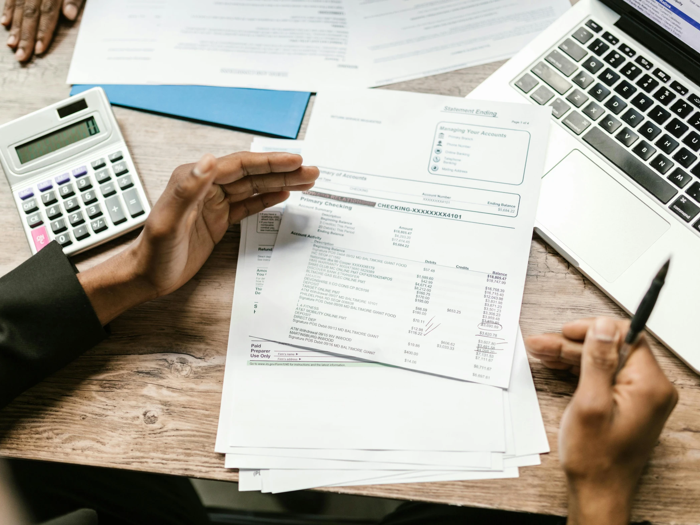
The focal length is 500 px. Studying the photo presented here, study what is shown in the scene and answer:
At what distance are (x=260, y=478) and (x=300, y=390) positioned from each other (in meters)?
0.11

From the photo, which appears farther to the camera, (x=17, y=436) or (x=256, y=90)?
(x=256, y=90)

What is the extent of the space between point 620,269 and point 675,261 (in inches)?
2.3

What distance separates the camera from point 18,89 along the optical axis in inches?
30.0

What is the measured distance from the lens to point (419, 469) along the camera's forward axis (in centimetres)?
56

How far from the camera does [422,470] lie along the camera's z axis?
21.9 inches

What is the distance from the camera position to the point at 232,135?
0.72 m

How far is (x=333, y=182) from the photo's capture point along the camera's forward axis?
669mm

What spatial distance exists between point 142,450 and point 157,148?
16.2 inches

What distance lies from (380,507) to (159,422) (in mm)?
694

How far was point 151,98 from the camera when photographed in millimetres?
739

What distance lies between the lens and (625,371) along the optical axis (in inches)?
20.6

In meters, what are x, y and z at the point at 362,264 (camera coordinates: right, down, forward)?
(0.01, 0.00, 0.63)

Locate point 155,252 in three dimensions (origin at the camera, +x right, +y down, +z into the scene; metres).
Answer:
(-0.22, -0.01, 0.57)

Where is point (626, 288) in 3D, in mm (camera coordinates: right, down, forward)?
(325, 31, 597)

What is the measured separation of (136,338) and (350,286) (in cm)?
28

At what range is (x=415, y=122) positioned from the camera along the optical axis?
27.0 inches

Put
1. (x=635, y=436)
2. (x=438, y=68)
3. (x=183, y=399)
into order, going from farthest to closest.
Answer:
1. (x=438, y=68)
2. (x=183, y=399)
3. (x=635, y=436)

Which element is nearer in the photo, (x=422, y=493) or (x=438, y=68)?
(x=422, y=493)

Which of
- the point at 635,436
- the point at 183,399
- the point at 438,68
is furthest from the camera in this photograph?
the point at 438,68

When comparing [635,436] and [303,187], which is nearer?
[635,436]

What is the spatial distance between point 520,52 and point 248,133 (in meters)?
0.40

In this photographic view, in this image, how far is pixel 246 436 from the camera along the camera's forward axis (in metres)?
0.57
